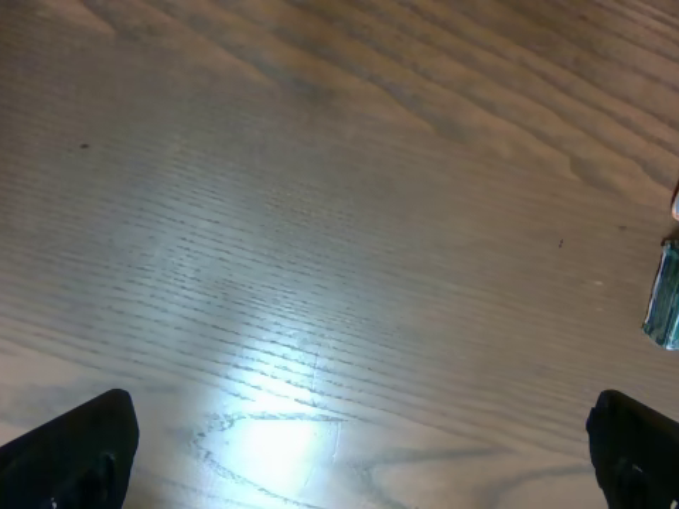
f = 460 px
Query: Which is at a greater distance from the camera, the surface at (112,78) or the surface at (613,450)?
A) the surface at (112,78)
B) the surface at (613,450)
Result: A
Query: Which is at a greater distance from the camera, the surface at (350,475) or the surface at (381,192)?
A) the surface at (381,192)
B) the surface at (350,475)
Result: B
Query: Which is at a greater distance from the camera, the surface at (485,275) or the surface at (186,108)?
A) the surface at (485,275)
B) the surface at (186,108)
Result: A
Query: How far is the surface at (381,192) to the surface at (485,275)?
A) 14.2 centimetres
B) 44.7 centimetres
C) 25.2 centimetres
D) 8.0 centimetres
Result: D
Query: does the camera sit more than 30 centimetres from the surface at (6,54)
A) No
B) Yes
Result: A
